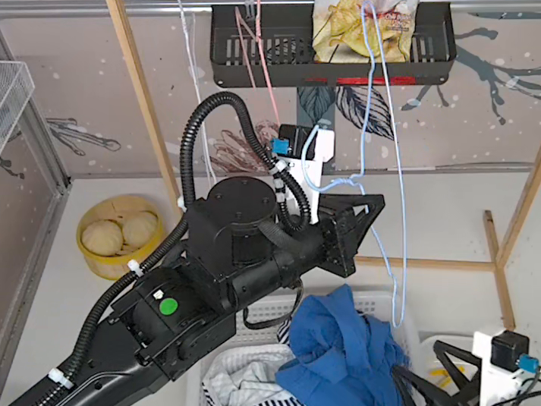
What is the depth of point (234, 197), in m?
0.450
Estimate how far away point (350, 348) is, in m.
0.804
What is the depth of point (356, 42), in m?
0.890
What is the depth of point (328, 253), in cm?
53.9
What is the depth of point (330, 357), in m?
0.796
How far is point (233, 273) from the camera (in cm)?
45.6
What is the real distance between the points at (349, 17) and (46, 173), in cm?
76.0
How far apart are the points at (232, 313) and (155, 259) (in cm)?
9.1
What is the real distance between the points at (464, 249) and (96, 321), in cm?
81.9
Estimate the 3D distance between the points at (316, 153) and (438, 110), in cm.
75.6
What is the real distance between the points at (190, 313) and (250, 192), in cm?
11.1
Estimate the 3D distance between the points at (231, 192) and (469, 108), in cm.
88.9
